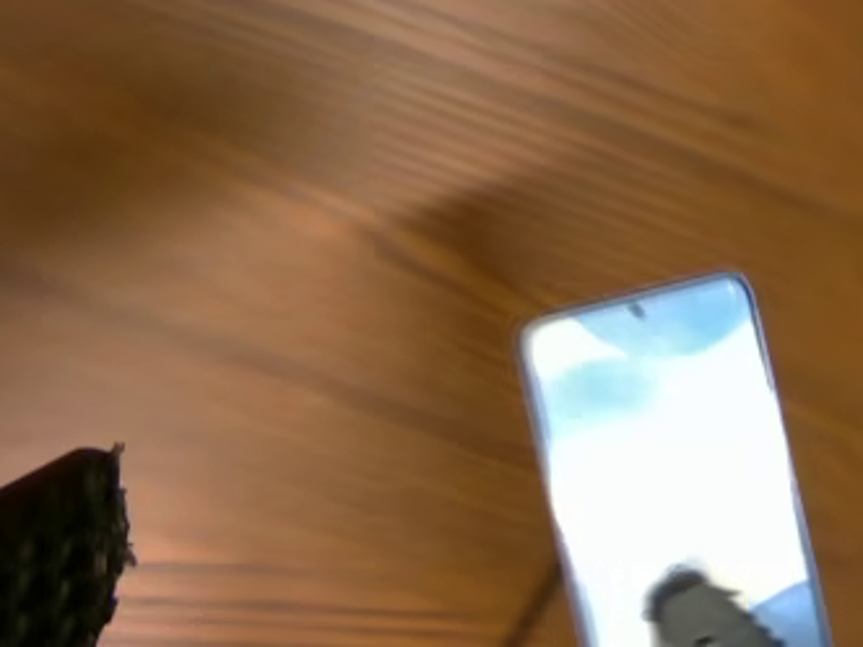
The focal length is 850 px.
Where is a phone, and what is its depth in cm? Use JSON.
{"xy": [648, 367], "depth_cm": 22.9}
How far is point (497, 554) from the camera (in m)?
0.412
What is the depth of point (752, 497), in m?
0.232
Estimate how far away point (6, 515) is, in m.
0.076
